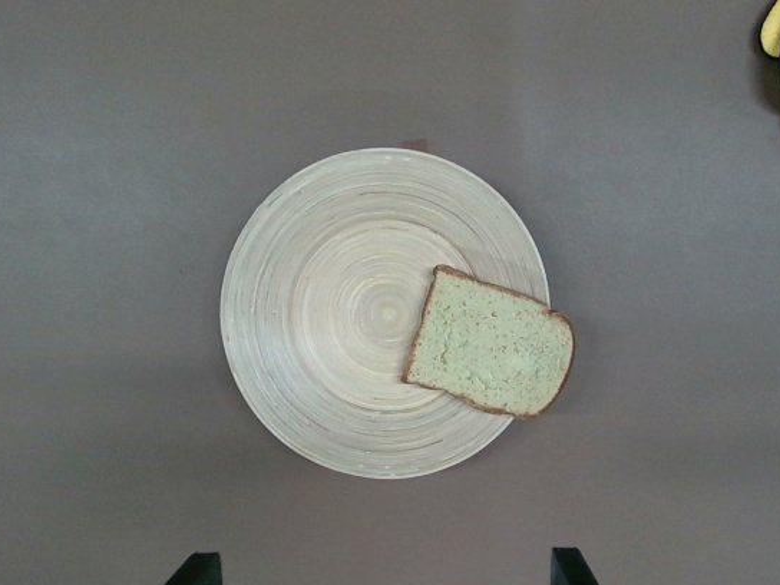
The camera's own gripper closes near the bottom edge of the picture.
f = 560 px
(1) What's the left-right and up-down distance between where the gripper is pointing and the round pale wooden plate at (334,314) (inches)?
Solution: 3.0 in to the left / 2.5 in up
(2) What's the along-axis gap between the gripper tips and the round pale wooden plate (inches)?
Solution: 14.9 in
